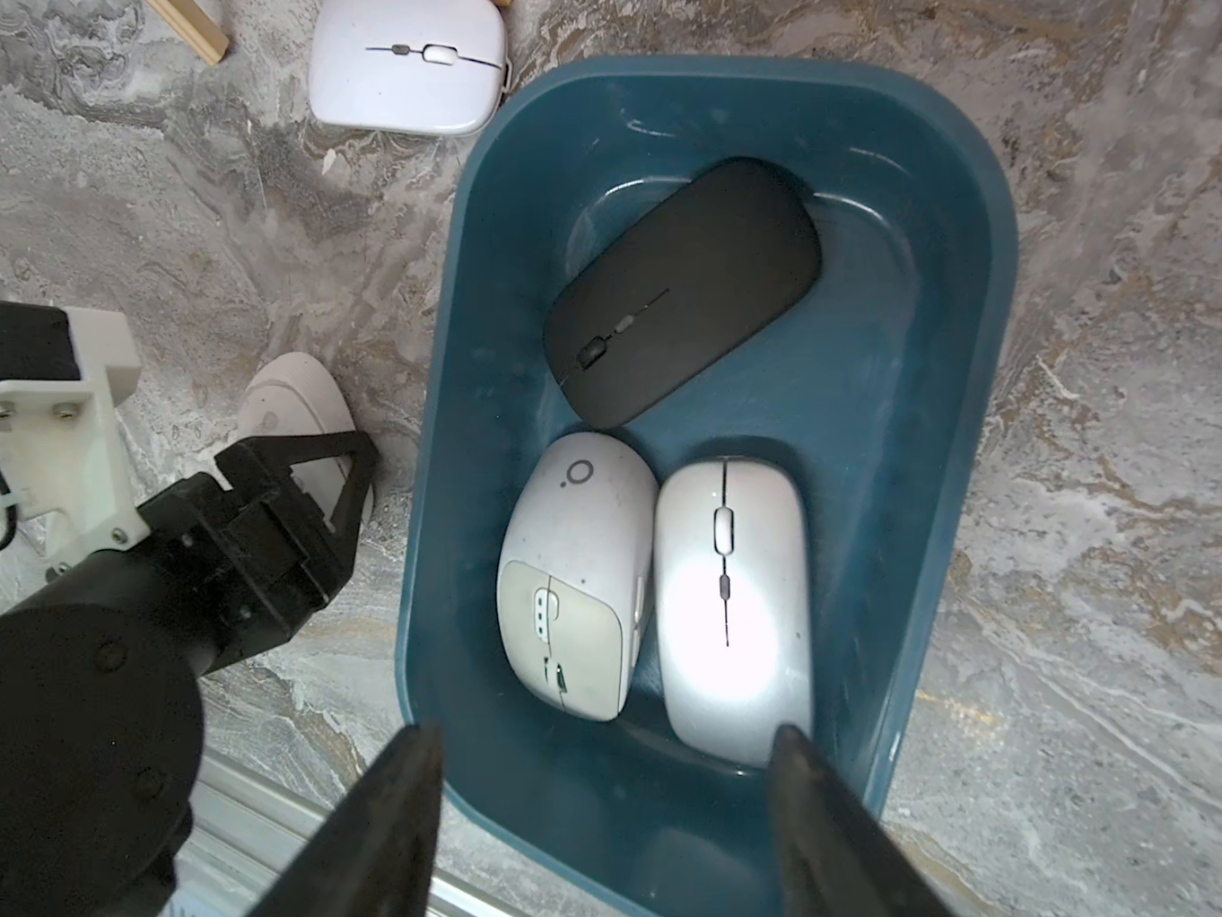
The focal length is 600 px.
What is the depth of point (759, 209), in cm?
21.5
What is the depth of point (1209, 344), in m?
0.18
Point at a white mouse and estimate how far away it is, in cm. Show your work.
Pixel: (576, 548)
Endpoints: (499, 567), (646, 581)
Size in the image = √((646 - 499)² + (581 - 567)²) = 148 px
Actual size ≈ 6.0 cm
Depth = focal length × actual size / size in the image = 600 × 6.0 / 148 = 24.3 cm
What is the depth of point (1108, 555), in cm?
19.6
